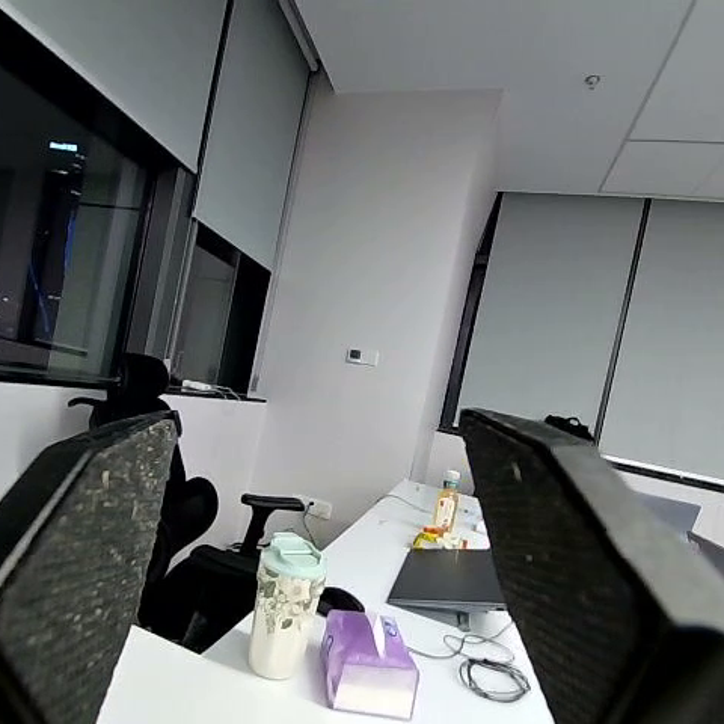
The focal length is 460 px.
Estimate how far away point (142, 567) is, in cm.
8.2
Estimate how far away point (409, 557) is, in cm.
105.5
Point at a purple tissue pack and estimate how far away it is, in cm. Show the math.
Pixel: (371, 670)
Opposite edges: (322, 656), (417, 670)
Apparent span = √((417 − 322)² + (670 − 656)²) = 96 px
Physical span ≈ 11.3 cm
Depth = focal length × physical span ÷ apparent span = 460 × 11.3 ÷ 96 = 54.1 cm
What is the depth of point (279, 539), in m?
0.590
